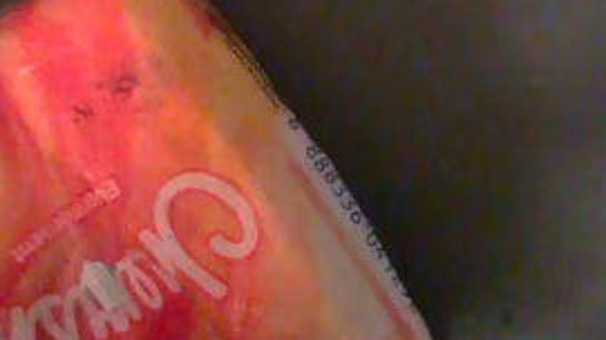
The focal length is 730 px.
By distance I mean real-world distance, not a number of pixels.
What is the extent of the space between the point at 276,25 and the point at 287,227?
0.108ft

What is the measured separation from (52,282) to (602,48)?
2.85 inches

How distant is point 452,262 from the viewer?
98 millimetres

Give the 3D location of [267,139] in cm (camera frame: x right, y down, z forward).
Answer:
(-0.4, -0.3, 7.8)

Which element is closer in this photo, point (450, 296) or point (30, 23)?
point (30, 23)

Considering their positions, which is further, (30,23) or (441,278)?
(441,278)

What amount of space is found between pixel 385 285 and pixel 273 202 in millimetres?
15

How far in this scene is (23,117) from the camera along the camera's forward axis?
8.0 centimetres

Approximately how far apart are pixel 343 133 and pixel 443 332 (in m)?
0.030

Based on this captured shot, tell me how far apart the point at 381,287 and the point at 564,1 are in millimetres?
44

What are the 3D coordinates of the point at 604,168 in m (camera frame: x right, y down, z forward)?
(0.039, 0.000, 0.094)

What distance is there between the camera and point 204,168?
7.7 centimetres

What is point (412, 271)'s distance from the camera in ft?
0.324

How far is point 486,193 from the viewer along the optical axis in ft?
0.316

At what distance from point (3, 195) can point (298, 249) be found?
0.034 m

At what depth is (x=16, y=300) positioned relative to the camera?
0.081 m

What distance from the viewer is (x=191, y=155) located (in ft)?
0.251

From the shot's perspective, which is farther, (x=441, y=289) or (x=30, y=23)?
(x=441, y=289)

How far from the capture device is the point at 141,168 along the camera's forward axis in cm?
7.7

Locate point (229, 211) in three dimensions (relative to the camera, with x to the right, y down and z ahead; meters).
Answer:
(-0.008, 0.004, 0.077)

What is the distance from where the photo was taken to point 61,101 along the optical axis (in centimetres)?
7.9
